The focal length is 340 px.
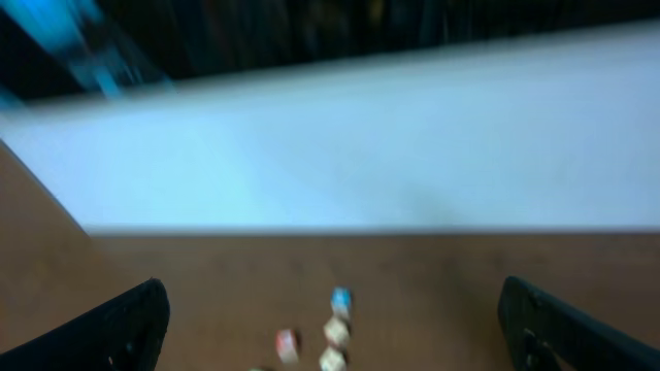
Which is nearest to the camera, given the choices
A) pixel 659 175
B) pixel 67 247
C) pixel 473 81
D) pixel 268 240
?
pixel 473 81

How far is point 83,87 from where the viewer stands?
29.45 inches

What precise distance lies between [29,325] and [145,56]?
698 mm

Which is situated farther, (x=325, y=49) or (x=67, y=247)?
(x=67, y=247)

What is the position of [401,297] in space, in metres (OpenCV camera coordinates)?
(0.145, 0.221, 0.651)

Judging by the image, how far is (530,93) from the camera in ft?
1.74

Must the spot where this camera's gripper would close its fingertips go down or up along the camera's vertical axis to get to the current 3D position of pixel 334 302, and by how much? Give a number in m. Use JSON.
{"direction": "down", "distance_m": 0.191}

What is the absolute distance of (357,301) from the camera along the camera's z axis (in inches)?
26.08

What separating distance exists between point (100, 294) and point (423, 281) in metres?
0.78

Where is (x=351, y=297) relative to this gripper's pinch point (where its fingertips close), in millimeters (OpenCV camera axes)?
(49, 193, 579)

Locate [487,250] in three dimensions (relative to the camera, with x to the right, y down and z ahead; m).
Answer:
(0.334, 0.139, 0.694)

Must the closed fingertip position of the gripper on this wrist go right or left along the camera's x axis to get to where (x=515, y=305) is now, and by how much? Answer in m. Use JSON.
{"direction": "right", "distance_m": 0.050}

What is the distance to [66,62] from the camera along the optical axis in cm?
71.6

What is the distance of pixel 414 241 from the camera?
75.3cm

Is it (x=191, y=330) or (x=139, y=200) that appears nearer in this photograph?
(x=191, y=330)

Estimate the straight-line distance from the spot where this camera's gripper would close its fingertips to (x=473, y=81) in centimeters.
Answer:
54.0

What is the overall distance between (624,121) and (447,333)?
0.45 metres

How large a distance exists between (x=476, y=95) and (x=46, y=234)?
1.17m

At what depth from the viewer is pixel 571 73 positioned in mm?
503

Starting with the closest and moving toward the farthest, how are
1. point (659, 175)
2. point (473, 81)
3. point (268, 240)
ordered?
point (473, 81), point (659, 175), point (268, 240)

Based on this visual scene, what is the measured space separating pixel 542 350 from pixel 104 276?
3.391 feet

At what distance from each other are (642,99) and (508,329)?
62.5 cm

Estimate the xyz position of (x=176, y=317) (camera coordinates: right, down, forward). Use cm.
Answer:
(-32.5, 29.0, 72.1)

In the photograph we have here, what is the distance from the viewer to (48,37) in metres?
0.69

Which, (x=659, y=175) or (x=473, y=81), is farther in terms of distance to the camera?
(x=659, y=175)

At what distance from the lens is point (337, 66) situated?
616 millimetres

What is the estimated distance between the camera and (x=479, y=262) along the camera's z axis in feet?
2.22
